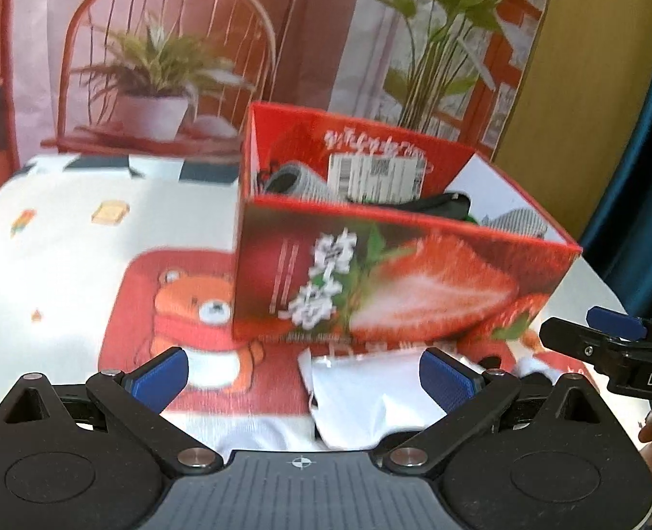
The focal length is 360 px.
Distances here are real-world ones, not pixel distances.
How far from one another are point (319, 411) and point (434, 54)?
0.643 m

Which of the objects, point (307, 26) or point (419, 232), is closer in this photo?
point (419, 232)

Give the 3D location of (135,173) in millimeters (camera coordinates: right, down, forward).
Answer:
(-270, -132, 452)

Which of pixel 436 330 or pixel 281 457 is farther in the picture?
pixel 436 330

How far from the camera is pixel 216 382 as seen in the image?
244 mm

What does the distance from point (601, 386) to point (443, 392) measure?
0.378m

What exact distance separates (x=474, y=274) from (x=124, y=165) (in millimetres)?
484

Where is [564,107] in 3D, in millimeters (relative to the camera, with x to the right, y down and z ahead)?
(527, -340, 608)

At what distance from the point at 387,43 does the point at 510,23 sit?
0.281m

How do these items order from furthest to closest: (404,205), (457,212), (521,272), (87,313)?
(404,205) → (457,212) → (521,272) → (87,313)

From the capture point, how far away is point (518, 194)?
1.214ft

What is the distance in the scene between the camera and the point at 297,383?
0.858 ft

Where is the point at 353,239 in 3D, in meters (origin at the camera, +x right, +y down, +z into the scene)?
(0.018, -0.017, 0.232)

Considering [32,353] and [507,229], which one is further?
[507,229]

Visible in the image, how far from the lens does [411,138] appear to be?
0.427 m

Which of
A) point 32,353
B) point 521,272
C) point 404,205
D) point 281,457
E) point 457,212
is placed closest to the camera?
point 281,457

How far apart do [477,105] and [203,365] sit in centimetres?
70.8

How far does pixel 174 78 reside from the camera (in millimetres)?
537

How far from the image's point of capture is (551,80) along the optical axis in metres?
0.593

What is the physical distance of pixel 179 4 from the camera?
45.2 cm

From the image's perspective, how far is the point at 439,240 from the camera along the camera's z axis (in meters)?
0.242

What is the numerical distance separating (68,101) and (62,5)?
0.200 metres

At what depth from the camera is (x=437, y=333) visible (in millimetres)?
315
